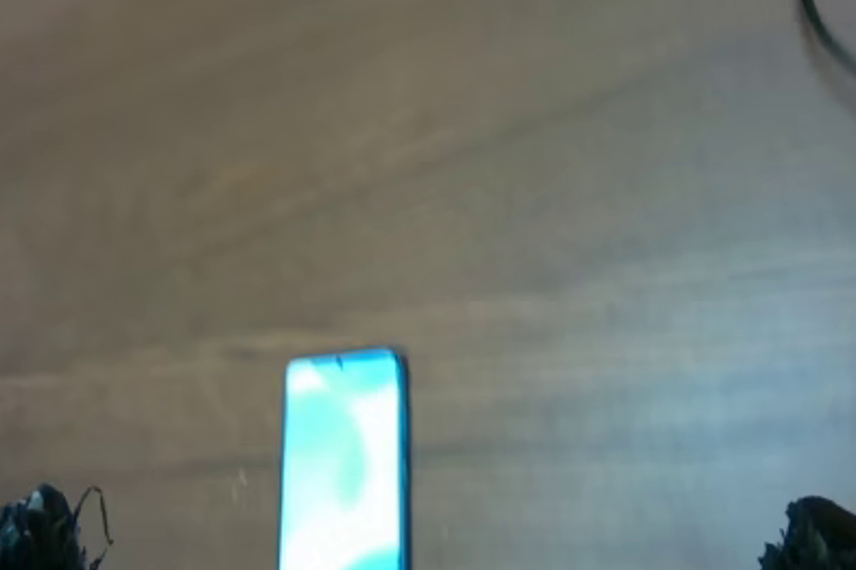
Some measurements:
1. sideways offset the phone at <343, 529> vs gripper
2.0 in left.
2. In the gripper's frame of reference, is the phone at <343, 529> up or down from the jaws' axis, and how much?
7.9 in down.
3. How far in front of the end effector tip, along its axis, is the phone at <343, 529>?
8.1 in.
